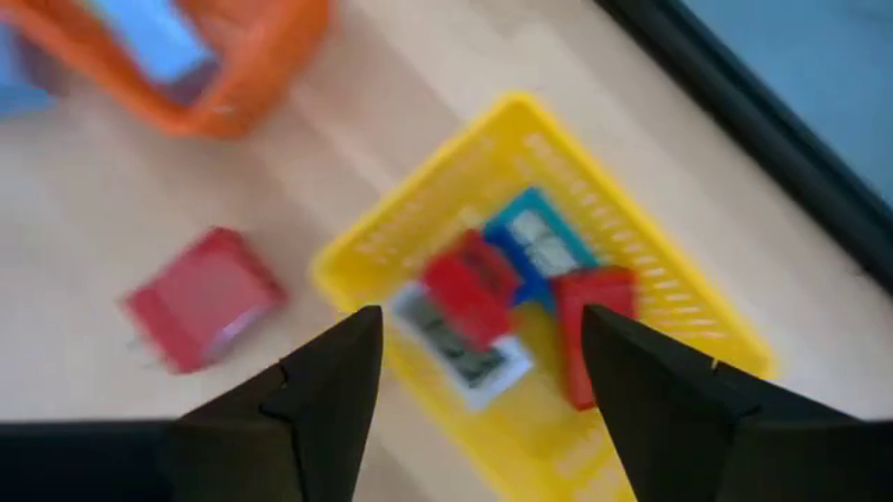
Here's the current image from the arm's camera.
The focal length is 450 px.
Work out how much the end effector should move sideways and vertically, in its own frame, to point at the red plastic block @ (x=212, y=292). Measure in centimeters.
You'd move 11.7 centimeters to the left and 3.6 centimeters down.

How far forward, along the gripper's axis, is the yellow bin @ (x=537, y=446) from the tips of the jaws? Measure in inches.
Looks like 3.1 inches.

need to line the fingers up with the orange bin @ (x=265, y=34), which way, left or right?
Should be left.

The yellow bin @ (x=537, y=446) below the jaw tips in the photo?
Yes.

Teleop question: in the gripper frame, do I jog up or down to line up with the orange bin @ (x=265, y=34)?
To aim directly at the orange bin @ (x=265, y=34), the end effector must shift, in its own frame, up.

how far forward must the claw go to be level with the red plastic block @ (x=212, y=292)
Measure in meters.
Roughly 0.091 meters.

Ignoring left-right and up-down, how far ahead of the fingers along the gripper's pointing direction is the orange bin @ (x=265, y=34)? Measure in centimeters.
I'd say 10.9 centimeters.

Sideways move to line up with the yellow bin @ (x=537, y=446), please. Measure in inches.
From here, 1.4 inches to the right.

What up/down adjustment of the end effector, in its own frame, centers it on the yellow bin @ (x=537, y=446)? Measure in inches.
The up/down move of the end effector in its own frame that lines it up with the yellow bin @ (x=537, y=446) is 4.5 inches down.

